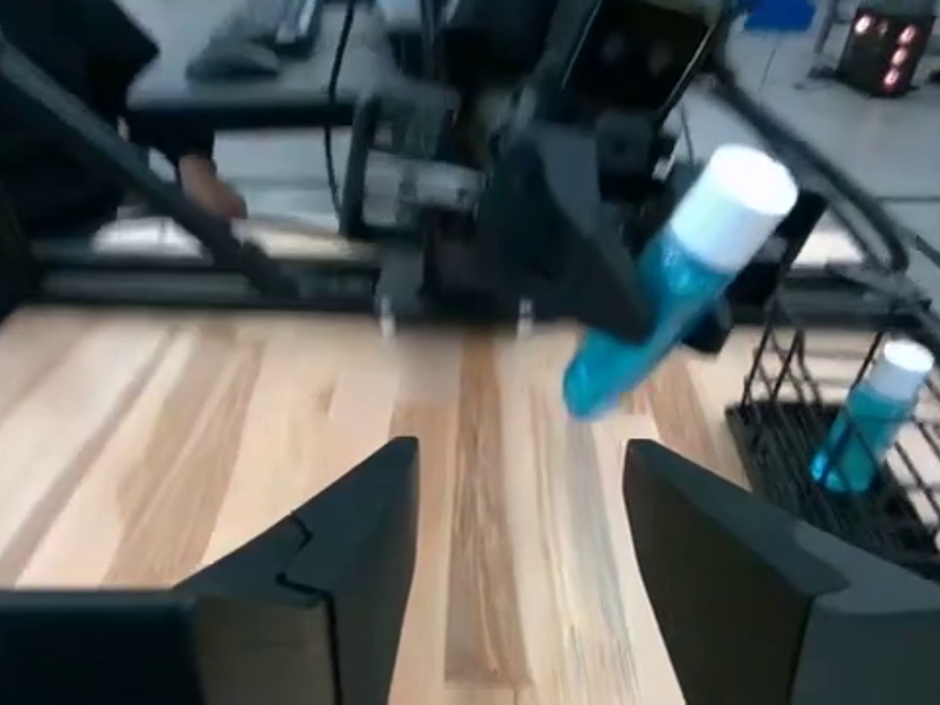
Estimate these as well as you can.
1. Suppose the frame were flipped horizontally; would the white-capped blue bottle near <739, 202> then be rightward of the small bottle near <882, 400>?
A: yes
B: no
A
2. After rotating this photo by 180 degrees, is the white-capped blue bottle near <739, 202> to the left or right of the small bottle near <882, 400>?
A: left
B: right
B
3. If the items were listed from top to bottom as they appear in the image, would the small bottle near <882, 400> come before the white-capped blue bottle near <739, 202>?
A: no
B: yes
A
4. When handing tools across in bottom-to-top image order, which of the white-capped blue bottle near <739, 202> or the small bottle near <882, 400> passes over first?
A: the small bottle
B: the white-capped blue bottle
A
